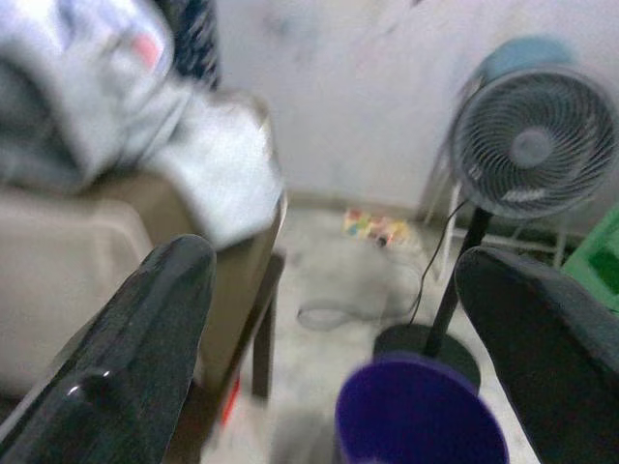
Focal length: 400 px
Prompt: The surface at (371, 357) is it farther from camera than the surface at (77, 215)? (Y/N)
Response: Y

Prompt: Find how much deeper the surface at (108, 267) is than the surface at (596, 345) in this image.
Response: roughly 239 mm

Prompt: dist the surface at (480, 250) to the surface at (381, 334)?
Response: roughly 1127 mm

